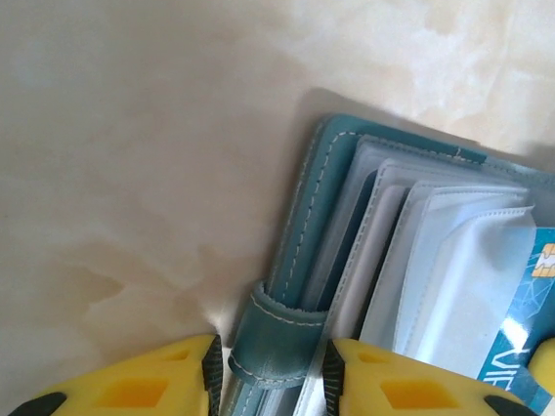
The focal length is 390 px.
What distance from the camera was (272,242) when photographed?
8.7 cm

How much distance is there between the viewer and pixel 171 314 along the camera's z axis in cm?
8.3

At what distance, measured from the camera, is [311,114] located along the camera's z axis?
7.9 centimetres

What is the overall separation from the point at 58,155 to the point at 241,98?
0.107 feet

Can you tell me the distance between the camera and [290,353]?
89mm

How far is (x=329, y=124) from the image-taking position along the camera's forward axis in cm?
7.8

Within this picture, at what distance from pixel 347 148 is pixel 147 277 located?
49 mm

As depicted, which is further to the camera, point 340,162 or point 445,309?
point 445,309

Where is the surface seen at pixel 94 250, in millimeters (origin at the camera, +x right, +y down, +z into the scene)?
(-34, 8, 69)

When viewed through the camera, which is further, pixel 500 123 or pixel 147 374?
pixel 500 123

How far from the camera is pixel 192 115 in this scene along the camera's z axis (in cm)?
6.8

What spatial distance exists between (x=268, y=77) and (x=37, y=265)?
0.053 metres

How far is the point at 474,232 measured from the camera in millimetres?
99

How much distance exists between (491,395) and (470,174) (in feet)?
0.177

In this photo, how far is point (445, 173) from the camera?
9.2 cm

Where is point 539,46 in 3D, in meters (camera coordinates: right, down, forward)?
(0.070, -0.043, 0.103)

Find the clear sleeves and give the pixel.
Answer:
(453, 261)

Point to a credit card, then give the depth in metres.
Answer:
(552, 270), 0.112 metres
